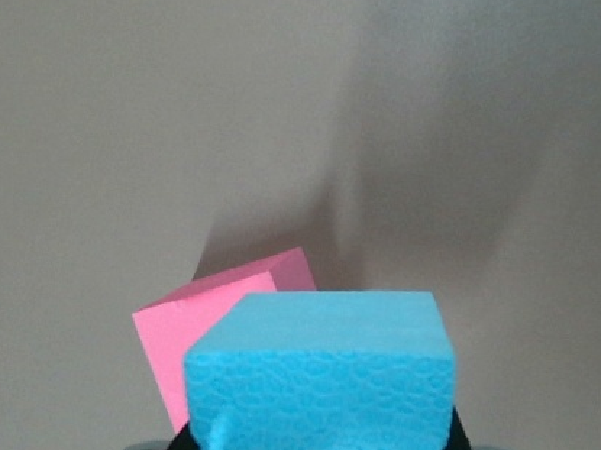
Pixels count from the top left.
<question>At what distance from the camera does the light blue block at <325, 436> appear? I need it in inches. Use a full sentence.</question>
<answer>In this image, the depth of the light blue block at <325, 436> is roughly 4.7 in.</answer>
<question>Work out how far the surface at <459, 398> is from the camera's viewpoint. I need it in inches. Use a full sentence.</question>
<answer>The distance from the camera to the surface at <459, 398> is 10.5 in.</answer>
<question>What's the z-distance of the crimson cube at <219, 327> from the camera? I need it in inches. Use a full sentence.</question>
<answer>Seen from the camera, the crimson cube at <219, 327> lies at a depth of 5.4 in.</answer>
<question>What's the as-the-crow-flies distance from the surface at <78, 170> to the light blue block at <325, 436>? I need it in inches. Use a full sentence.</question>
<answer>The distance of the surface at <78, 170> from the light blue block at <325, 436> is about 8.8 in.</answer>
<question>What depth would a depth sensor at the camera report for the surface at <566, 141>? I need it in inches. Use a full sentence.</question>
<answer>Seen from the camera, the surface at <566, 141> lies at a depth of 9.6 in.</answer>
